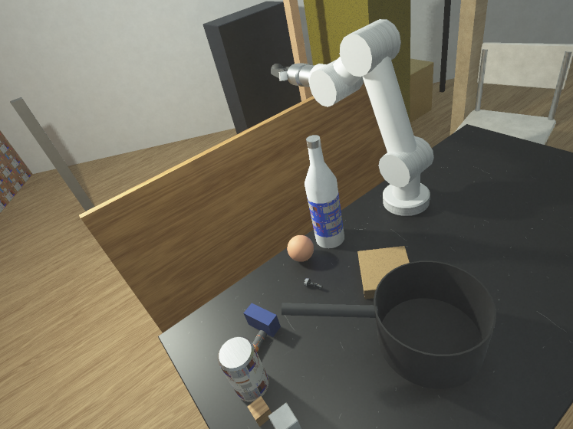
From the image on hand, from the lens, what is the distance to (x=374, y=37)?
80.2 cm

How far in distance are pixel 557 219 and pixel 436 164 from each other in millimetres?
362

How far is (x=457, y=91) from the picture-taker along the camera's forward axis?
2192 mm

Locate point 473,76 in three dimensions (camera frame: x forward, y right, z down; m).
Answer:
(2.127, 1.072, -0.788)

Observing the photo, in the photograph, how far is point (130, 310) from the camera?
219.2 cm

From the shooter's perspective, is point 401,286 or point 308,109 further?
point 308,109

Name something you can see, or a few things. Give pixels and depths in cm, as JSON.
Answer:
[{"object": "block", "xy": [262, 319], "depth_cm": 78.8}, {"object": "can", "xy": [243, 368], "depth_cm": 63.2}]

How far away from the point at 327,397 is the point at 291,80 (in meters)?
0.808

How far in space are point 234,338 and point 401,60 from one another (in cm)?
186.4

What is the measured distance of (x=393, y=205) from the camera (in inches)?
39.27

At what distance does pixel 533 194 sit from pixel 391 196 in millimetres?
360

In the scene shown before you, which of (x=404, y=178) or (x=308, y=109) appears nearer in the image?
(x=404, y=178)

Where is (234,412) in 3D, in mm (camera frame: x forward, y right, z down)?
(696, -96, 366)

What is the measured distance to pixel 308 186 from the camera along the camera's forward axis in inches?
34.00

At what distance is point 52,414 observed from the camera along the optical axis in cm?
178.5

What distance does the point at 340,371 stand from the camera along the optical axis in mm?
714

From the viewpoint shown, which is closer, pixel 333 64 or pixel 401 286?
pixel 401 286

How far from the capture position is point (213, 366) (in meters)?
0.776
